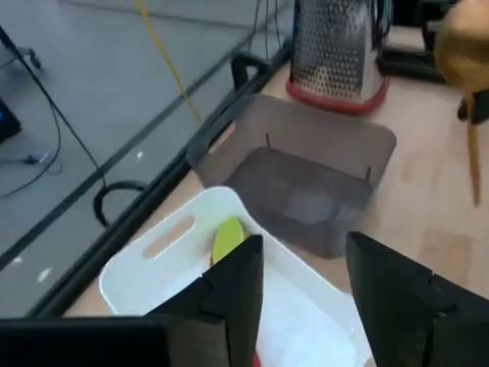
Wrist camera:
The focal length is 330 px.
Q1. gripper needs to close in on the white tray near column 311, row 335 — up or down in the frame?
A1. Down.

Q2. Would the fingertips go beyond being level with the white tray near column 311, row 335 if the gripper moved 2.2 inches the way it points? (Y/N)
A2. N.

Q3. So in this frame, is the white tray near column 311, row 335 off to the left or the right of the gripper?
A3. Right.

